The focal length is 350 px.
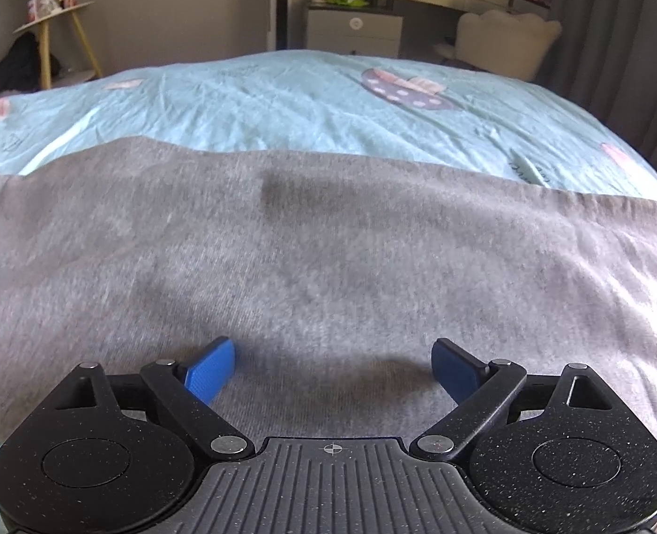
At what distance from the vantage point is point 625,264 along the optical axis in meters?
0.208

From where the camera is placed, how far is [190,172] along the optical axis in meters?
0.227

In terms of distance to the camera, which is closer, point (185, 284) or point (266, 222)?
point (185, 284)

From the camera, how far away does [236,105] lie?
35.2 cm

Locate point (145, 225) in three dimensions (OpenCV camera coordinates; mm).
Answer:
(-115, -26, 201)

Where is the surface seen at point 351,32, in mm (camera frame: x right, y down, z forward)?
(89, -946, 1200)

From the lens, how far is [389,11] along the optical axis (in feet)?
3.895

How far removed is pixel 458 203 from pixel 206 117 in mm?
271

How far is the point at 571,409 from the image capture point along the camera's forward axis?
0.063 meters

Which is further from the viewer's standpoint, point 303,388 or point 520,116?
point 520,116

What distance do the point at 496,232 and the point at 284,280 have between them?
0.462 ft

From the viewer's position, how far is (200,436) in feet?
0.208

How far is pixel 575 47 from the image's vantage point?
3.454ft

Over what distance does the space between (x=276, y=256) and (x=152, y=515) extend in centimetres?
16.1

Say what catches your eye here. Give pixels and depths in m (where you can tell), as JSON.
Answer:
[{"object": "grey curtain", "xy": [635, 42]}, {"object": "grey pants", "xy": [331, 267], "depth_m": 0.190}, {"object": "small wooden stool", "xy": [45, 56]}, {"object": "white dresser", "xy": [424, 0], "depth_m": 1.111}, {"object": "light blue bedsheet", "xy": [284, 99], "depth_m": 0.369}]

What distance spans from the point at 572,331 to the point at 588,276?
0.052m

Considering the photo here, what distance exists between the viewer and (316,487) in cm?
5.1

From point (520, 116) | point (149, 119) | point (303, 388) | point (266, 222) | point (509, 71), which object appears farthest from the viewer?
point (509, 71)
